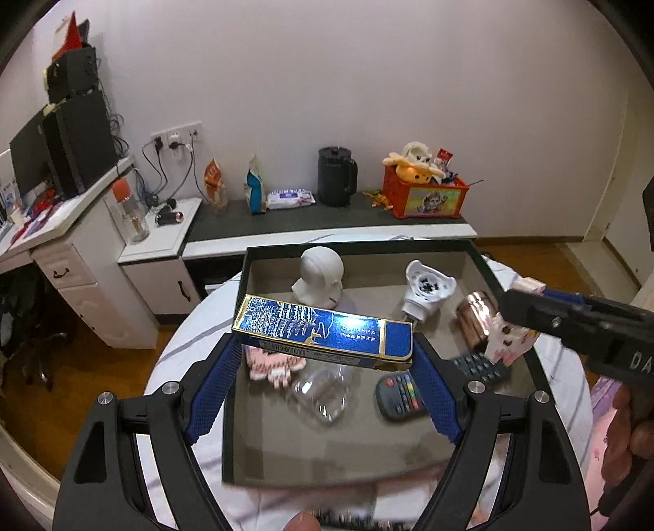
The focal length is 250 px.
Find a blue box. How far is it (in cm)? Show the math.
Location: (291, 329)
Opposite edges: (319, 359), (327, 310)
Size in pixels = √((327 − 319)² + (359 − 310)²) = 50 px
True size ≈ 2.2 cm
Distance from the camera = focal length × true size ÷ size in pixels = 250 × 2.2 ÷ 50 = 11.0 cm
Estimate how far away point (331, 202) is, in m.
1.02
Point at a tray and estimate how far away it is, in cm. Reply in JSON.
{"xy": [271, 445], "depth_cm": 17.5}
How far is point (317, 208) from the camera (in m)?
1.02
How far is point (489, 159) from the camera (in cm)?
105.9
